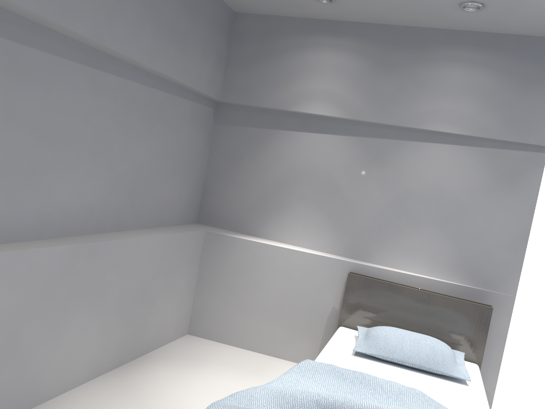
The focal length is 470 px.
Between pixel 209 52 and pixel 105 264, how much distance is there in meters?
1.85

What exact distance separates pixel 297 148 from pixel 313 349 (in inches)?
64.7

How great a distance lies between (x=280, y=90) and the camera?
3.90 metres

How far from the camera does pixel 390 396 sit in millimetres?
2412

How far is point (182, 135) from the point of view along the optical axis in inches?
148

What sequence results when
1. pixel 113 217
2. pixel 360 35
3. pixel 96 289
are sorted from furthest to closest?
pixel 360 35, pixel 113 217, pixel 96 289

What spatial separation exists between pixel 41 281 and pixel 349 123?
2506mm

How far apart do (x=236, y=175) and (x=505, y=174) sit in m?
2.14

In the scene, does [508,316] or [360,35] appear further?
[360,35]

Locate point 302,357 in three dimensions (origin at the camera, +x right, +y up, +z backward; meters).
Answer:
(0.24, -1.23, -3.79)

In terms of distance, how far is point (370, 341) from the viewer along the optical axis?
307cm

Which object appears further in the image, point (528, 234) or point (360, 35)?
point (360, 35)

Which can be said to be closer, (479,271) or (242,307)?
(479,271)

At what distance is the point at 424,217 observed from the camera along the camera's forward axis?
3.63 m

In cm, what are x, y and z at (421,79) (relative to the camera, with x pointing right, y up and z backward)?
(112, 94, -357)

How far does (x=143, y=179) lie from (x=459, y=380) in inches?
97.0

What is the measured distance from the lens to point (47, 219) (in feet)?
8.51

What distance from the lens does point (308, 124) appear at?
392 centimetres

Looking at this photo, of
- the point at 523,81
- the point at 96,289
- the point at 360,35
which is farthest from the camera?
the point at 360,35

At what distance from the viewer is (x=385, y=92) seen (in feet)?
12.0

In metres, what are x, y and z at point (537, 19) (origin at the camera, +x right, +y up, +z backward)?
(1.71, 1.20, -3.05)

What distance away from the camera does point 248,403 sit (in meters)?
2.09

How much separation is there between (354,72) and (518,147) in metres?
1.33
